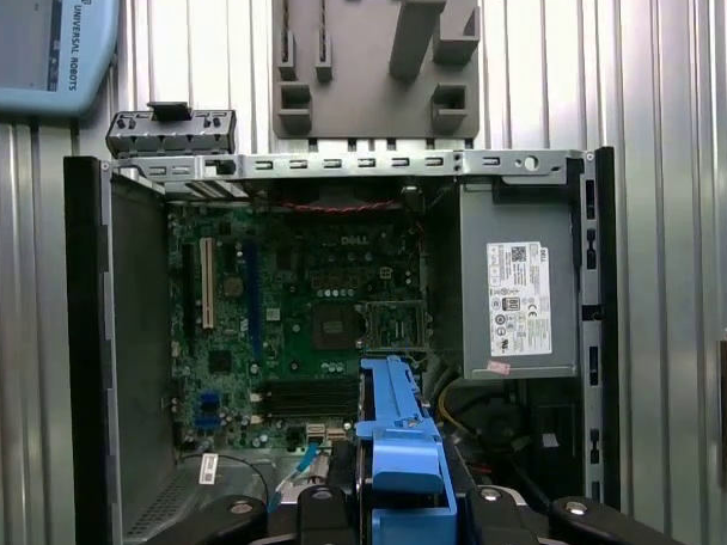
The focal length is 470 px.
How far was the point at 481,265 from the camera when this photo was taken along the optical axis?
0.324 m

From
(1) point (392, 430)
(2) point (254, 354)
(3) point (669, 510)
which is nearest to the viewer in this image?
(1) point (392, 430)

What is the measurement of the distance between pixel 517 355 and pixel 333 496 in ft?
0.795

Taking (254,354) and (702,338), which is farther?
(702,338)

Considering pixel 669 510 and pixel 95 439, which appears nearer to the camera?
pixel 95 439

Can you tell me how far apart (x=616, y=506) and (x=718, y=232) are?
33.8 centimetres

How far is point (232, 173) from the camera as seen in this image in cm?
30.6

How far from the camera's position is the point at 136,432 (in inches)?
15.11

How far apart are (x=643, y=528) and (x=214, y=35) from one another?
52.8 cm

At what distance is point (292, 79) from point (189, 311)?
0.248 metres

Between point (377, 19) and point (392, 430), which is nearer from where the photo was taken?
point (392, 430)

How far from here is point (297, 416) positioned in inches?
17.91

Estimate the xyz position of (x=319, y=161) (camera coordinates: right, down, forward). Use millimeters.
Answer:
(-28, -71, 306)

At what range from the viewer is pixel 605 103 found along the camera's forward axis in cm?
49.0

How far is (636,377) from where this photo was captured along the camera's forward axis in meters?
0.487

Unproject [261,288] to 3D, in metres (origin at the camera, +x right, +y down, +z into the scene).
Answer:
(-0.099, 0.016, 0.459)

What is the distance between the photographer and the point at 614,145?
19.29 inches

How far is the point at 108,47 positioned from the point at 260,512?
0.486 m

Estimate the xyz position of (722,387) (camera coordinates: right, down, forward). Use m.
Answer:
(0.377, 0.121, 0.486)

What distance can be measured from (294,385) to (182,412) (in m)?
0.112

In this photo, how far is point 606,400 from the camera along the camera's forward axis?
1.027ft

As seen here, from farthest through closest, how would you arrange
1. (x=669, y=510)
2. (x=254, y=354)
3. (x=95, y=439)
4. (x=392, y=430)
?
(x=669, y=510) > (x=254, y=354) > (x=95, y=439) > (x=392, y=430)

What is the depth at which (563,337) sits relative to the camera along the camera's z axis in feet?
1.061
